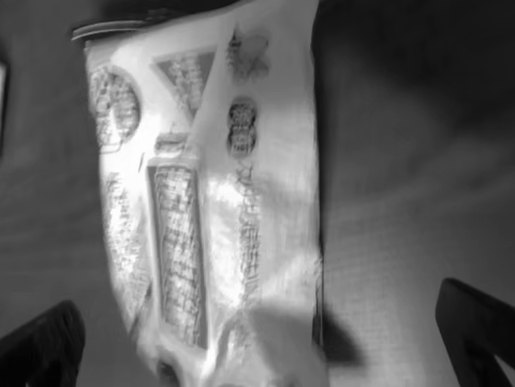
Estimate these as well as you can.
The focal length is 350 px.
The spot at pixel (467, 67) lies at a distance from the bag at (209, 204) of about 4.6 inches.
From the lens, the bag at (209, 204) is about 5.7 inches away.
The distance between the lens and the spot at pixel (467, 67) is 5.5 inches.
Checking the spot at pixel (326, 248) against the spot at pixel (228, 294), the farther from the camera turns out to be the spot at pixel (326, 248).
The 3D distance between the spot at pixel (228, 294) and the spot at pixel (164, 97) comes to 3.5 inches.
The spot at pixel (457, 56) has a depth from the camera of 5.5 inches.
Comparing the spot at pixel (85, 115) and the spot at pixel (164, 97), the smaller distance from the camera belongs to the spot at pixel (164, 97).
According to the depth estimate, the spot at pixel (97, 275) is 9.2 inches from the camera.
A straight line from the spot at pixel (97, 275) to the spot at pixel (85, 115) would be 4.2 inches long.
